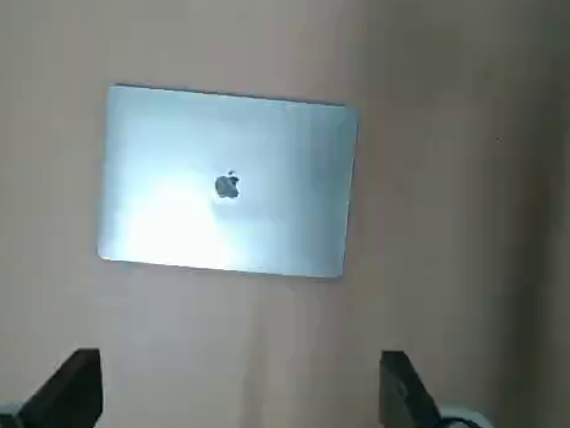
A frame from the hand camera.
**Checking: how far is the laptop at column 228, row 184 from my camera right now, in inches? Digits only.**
23

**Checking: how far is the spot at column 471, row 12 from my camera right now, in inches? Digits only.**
23

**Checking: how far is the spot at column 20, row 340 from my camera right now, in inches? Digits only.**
23

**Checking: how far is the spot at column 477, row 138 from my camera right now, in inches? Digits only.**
24

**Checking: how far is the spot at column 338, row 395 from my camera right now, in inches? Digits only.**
25

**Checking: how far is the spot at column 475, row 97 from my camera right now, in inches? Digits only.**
23

